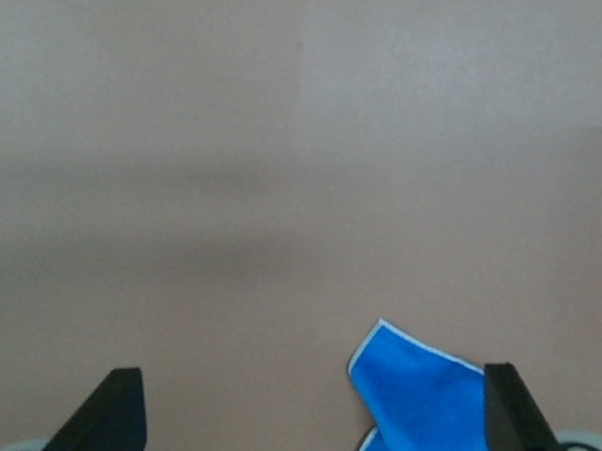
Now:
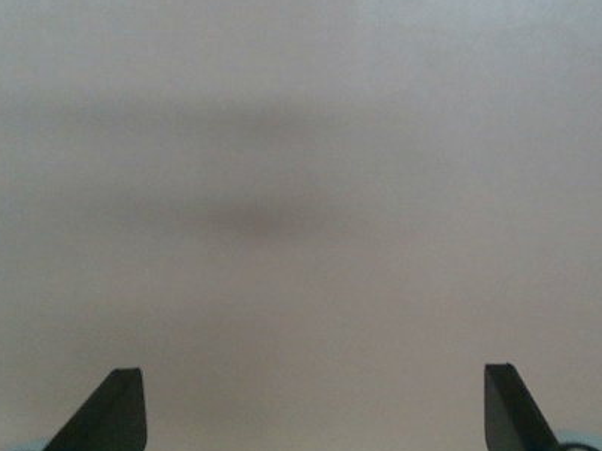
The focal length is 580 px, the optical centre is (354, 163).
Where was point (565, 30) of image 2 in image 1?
[475, 166]
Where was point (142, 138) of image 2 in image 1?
[105, 263]
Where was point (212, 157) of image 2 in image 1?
[170, 280]
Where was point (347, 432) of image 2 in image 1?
out of view
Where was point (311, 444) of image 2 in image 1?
out of view
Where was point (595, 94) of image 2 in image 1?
[503, 219]
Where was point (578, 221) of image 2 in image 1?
[497, 329]
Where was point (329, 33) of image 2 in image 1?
[274, 170]
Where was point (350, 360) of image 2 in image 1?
out of view
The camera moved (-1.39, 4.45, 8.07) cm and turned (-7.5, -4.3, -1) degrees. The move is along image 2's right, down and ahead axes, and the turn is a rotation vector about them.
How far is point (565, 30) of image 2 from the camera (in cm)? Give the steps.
In image 1: (475, 166)
Lens distortion: small
With the camera's turn undone = (475, 166) rotated by (7.5, 4.3, 1) degrees = (523, 92)
Parallax in y = 92 - 30 = 62 px
Pixels from centre = 92 - 163 = -71 px
Depth = (focal length * move down - pixels from centre * move ahead) / parallax = (580 * 4.45 - (-71) * 8.07) / 62 = (2581 - (-572.97)) / 62 = 3153.97 / 62 = 50.9 cm
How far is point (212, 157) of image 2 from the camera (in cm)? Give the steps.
In image 1: (170, 280)
Lens distortion: small
With the camera's turn undone = (170, 280) rotated by (7.5, 4.3, 1) degrees = (218, 198)
Parallax in y = 198 - 157 = 41 px
Pixels from centre = 198 - 163 = 35 px
Depth = (focal length * move down - pixels from centre * move ahead) / parallax = (580 * 4.45 - 35 * 8.07) / 41 = (2581 - 282.45) / 41 = 2298.55 / 41 = 56.1 cm
